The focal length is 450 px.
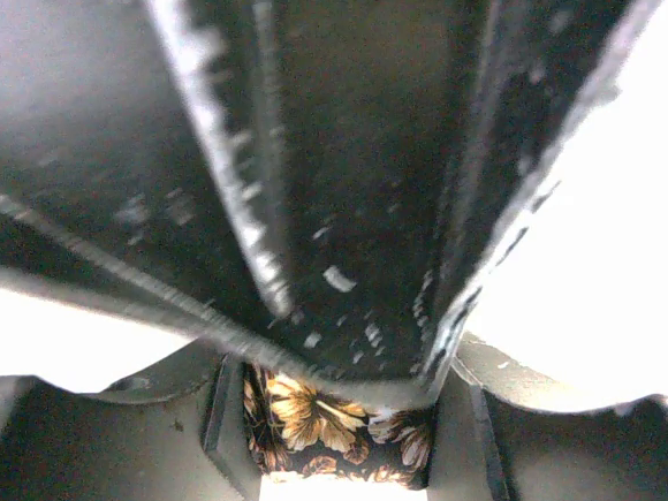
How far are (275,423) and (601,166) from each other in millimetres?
127

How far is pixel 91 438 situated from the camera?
4.6 cm

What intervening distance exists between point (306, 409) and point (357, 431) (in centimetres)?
1.3

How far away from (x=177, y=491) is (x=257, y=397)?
0.040 m

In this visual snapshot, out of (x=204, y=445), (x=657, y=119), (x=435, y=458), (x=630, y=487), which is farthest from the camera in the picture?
(x=657, y=119)

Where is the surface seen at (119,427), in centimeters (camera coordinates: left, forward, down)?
(2.3, 4.8, 1.9)

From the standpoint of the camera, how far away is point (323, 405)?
4.05 inches

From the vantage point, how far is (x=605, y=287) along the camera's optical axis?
0.151 m

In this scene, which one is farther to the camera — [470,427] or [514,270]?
[514,270]

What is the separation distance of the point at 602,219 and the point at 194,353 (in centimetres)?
13.4

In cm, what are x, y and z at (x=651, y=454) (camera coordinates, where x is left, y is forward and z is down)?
(-2.4, 3.4, 1.6)

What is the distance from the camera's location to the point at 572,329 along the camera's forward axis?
0.152 meters

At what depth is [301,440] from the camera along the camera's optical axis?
106 millimetres

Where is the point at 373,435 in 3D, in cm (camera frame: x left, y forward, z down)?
(-0.9, 10.3, 4.2)

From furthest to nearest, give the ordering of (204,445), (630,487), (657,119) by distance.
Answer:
1. (657,119)
2. (204,445)
3. (630,487)

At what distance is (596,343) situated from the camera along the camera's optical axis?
153 mm

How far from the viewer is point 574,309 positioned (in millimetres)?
151

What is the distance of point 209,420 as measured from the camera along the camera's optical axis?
72mm

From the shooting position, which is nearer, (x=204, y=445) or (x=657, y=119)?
(x=204, y=445)

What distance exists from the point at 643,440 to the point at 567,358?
133 millimetres

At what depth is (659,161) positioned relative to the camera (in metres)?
0.144
